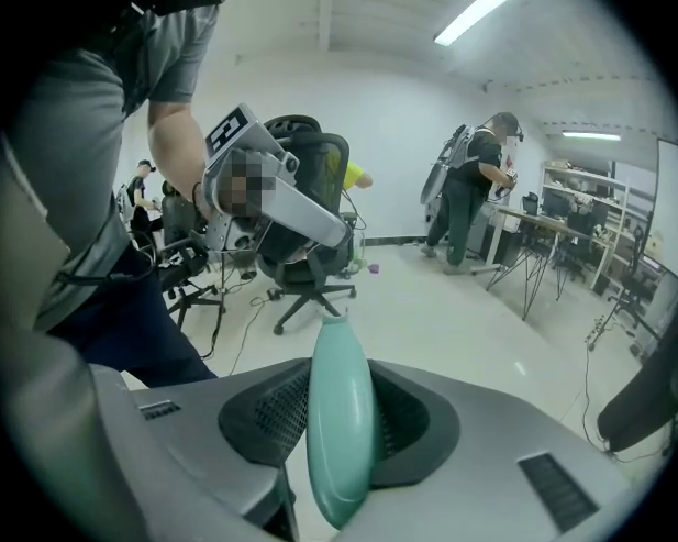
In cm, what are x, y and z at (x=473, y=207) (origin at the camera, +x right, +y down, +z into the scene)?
(135.8, -64.6, 135.5)

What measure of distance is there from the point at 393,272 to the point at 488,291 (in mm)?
1100

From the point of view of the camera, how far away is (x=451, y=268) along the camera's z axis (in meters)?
1.850

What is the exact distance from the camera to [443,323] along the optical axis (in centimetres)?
115.8

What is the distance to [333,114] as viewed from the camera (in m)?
1.810

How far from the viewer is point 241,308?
58.33 inches

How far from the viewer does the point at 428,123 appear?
1.897 m

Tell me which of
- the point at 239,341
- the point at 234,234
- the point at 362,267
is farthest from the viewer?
the point at 362,267

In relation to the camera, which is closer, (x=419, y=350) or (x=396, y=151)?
(x=419, y=350)

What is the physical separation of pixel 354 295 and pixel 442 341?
834 millimetres

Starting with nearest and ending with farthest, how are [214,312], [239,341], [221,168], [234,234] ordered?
[221,168] → [234,234] → [239,341] → [214,312]

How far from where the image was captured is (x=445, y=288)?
5.154ft

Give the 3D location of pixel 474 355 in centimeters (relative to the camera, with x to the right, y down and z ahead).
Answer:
(88.7, 56.0, 84.8)

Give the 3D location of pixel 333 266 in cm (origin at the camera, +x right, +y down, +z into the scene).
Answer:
(-3.4, -2.7, 100.6)

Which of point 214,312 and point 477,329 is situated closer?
point 477,329

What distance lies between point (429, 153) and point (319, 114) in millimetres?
1764

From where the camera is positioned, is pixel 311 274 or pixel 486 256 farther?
pixel 486 256

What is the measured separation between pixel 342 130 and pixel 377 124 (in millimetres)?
527

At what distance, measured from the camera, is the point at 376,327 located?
1.211 meters

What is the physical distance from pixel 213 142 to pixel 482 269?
2.559 m

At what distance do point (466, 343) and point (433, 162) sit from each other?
8.740 ft

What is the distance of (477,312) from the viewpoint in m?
1.197

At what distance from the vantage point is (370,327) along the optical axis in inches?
47.81
